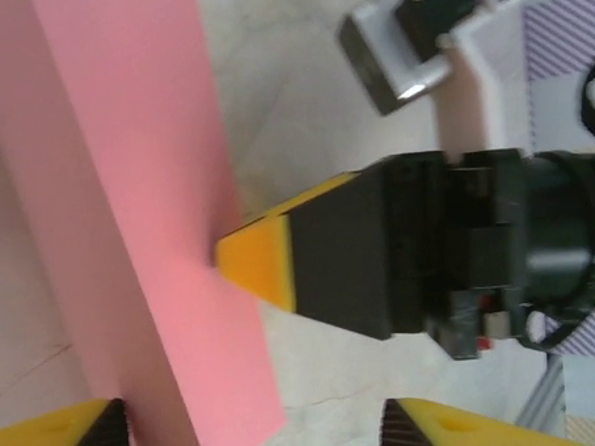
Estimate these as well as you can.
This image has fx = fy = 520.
**Question:** What's the straight distance from the surface at column 198, row 192 over to the surface at column 564, row 106? Roughly is fine.
**Answer:** 0.59 m

**Question:** Say the depth of the surface at column 177, row 30. Roughly is fine.
**Answer:** 0.19 m

**Question:** What's the as-the-crow-flies distance from the surface at column 568, row 226 to the surface at column 177, row 30? Roughly is fine.
**Answer:** 0.16 m

**Question:** From the surface at column 285, row 298, how far is the surface at column 8, row 217? Roughly is fine.
**Answer:** 0.09 m

**Question:** What's the camera depth reading for the surface at column 198, row 192? Roughly is fine.
**Answer:** 0.20 m

**Question:** From the camera, how far is the surface at column 8, row 217? Roughly is fine.
**Answer:** 0.14 m

